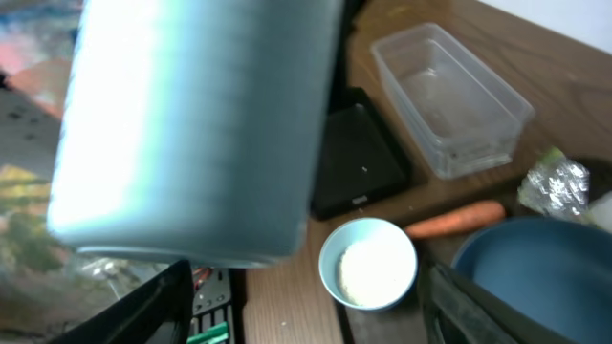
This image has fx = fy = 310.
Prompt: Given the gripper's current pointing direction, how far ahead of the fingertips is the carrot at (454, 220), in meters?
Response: 0.274

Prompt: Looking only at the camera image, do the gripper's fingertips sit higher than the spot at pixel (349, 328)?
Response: yes

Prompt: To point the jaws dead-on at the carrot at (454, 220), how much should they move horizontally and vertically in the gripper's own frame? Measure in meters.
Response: right by 0.199, then down by 0.159

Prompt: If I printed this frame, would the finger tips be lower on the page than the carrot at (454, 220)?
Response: yes

